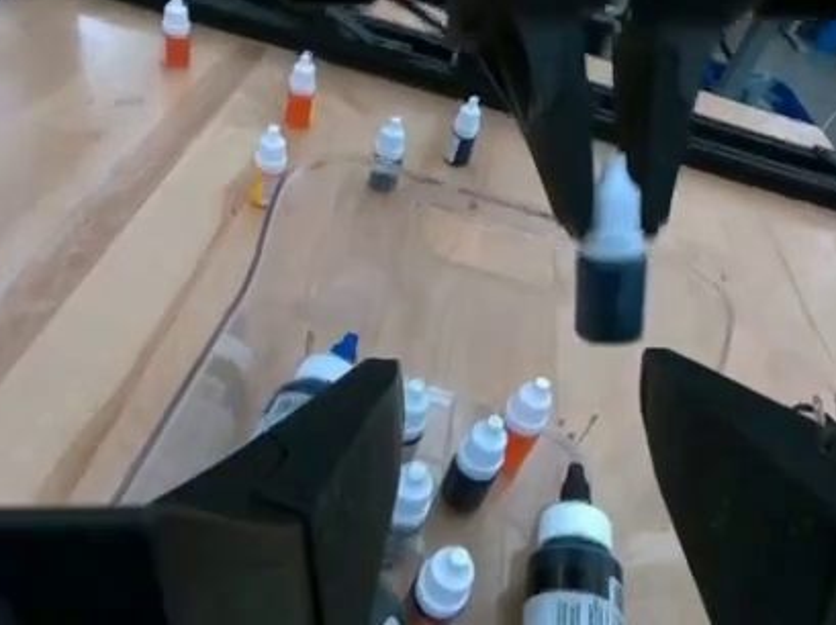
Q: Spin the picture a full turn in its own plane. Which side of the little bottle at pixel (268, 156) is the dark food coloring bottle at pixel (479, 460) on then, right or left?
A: right
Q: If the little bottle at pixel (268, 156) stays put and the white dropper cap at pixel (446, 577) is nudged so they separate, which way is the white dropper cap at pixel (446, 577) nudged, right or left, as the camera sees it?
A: right
